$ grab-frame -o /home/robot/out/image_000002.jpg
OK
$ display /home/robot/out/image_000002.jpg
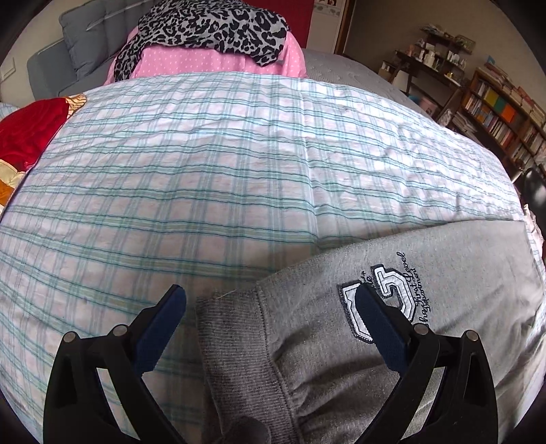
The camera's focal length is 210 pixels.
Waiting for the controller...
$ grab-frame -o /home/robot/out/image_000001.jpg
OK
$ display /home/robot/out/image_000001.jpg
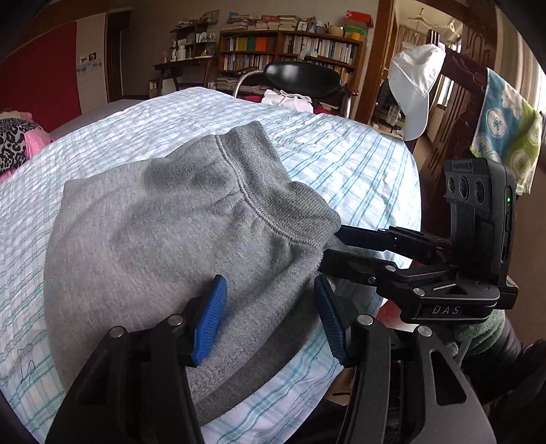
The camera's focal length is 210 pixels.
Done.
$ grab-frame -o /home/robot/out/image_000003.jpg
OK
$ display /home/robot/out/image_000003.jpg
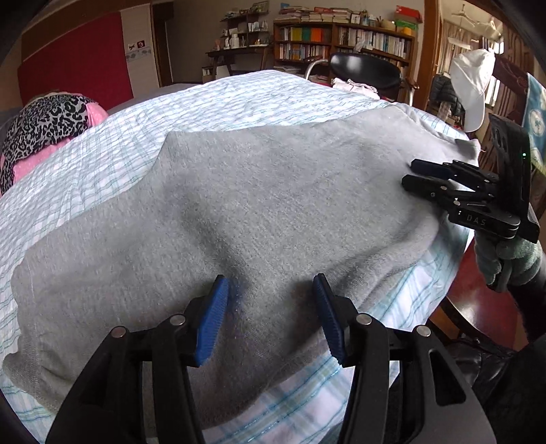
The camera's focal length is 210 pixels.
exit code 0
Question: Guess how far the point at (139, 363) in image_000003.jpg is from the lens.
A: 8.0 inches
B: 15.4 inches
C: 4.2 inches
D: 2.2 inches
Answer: D

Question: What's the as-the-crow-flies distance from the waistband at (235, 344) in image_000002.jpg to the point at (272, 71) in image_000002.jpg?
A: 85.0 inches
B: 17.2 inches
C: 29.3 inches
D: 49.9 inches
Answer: C

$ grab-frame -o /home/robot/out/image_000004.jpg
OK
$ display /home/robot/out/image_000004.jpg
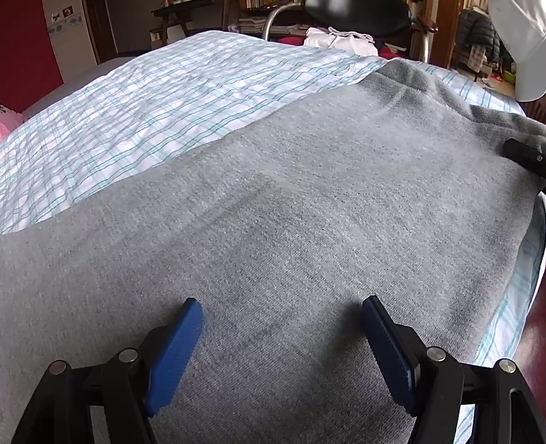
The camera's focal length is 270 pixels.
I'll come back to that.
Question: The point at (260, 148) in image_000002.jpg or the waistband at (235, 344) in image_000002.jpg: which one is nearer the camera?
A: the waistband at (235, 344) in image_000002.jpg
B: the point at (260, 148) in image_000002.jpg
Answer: A

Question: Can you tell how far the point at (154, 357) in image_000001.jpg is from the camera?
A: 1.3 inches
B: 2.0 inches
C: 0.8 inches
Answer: B

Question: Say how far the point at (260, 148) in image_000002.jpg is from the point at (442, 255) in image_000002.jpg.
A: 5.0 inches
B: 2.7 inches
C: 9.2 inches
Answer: C

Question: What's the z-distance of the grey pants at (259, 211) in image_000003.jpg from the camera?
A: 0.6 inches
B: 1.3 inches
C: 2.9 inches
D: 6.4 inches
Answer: D

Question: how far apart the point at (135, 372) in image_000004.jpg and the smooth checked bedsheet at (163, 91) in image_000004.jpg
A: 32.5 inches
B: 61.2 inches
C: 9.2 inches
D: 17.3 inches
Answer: D

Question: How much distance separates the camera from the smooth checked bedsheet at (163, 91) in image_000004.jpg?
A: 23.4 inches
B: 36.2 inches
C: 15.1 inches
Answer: C

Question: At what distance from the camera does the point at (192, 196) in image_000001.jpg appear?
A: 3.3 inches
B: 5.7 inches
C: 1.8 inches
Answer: B

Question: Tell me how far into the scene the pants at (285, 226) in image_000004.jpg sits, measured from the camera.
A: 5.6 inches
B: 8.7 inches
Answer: A

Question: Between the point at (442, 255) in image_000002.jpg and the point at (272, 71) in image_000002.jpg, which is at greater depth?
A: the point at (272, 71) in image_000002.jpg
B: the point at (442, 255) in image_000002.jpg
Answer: A

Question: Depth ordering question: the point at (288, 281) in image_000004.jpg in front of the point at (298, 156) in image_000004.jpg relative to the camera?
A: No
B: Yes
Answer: B

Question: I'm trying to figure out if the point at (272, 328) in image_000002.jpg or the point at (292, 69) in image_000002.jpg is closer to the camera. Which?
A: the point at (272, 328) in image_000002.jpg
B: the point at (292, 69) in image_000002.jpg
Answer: A

